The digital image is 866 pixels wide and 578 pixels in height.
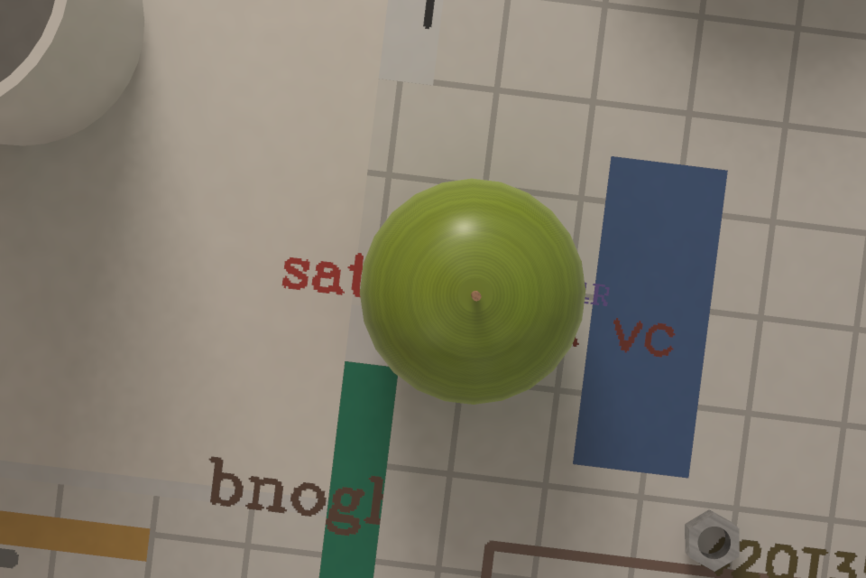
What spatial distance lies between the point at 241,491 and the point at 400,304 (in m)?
0.100

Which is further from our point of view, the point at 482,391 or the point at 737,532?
the point at 737,532

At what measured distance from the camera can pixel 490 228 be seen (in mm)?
413

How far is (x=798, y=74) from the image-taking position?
46.9cm

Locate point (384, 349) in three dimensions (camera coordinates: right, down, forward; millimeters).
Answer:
(-14, 18, 427)

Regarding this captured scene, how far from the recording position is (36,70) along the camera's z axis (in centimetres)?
37.8

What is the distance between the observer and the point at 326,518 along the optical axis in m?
0.474

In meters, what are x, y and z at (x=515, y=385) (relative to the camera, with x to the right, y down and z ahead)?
(0.024, 0.028, 0.425)

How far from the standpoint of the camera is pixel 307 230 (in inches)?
18.53

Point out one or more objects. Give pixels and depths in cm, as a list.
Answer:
- nut (723, 553): 46.8 cm

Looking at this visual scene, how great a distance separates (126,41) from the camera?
1.467ft

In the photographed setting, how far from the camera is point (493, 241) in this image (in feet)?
1.348

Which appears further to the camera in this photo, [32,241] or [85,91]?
[32,241]

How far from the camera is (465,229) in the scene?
1.353 ft

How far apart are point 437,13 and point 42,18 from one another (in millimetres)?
127

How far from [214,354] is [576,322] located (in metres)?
0.122

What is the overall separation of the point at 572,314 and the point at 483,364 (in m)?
0.031
